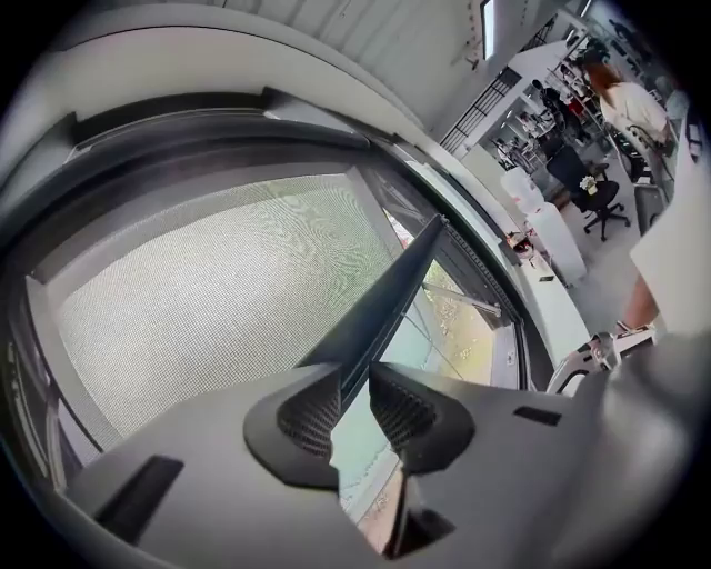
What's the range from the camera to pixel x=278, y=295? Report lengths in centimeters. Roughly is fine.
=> 29 cm
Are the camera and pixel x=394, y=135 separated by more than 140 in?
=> No
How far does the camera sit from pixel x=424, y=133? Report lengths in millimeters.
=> 2096 mm
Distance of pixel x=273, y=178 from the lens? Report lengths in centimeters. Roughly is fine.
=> 32 cm
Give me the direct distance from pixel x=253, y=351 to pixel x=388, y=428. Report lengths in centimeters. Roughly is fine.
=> 24 cm
